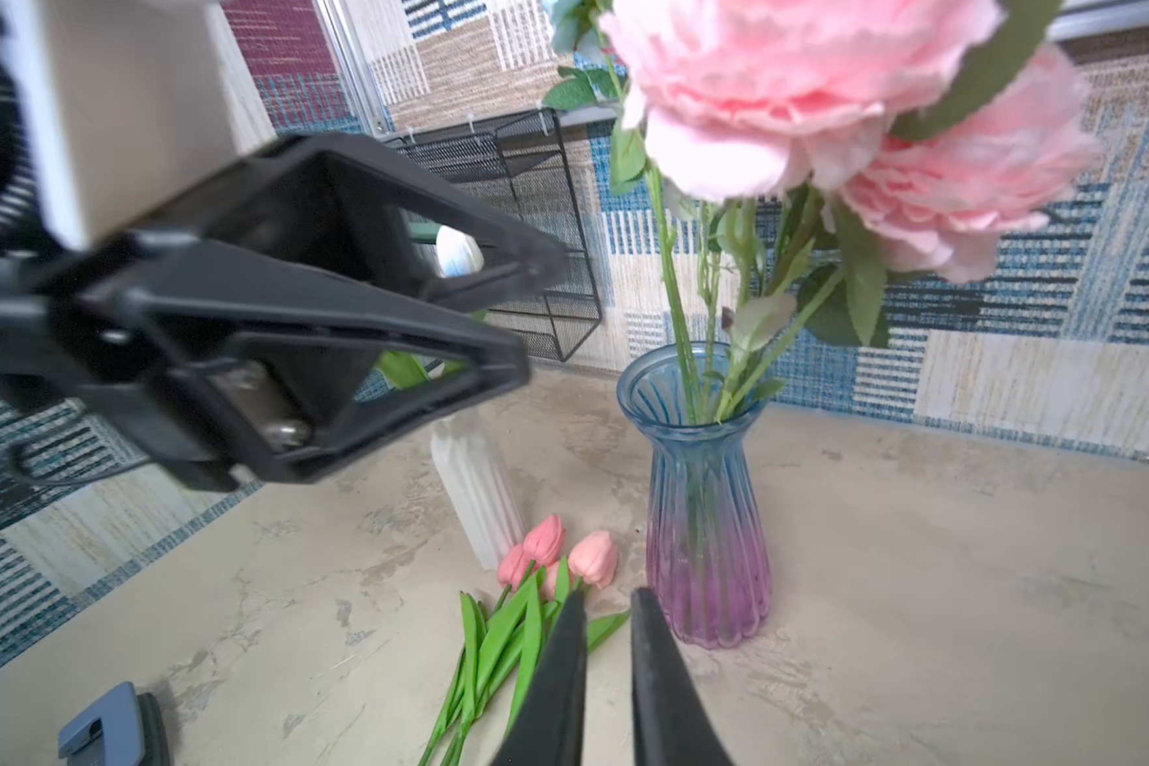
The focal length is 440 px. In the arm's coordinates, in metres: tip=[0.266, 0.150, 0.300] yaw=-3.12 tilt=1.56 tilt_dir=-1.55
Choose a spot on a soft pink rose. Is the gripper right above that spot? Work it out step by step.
Soft pink rose: at (942, 194)
Where the gripper would land: below the image
Offset right in the image ≈ 0.105 m
Offset up in the image ≈ 0.071 m
Image right, in the arm's axes = (cos(yaw), sin(yaw)) = (cos(-3.12), sin(-3.12)) = (-1.000, -0.022)
Image up, in the arm's axes = (-sin(yaw), cos(yaw)) = (0.022, -1.000)
Move = offset right * image right + offset up * image up = 0.105 * (-1.000, -0.022) + 0.071 * (0.022, -1.000) = (-0.103, -0.073) m
New position = tip + move = (0.266, 0.150) + (-0.103, -0.073) = (0.163, 0.077) m
Distance to move = sqrt((-0.103)^2 + (-0.073)^2) = 0.126 m
Lined up (within 0.02 m)? 0.126 >= 0.02, so no
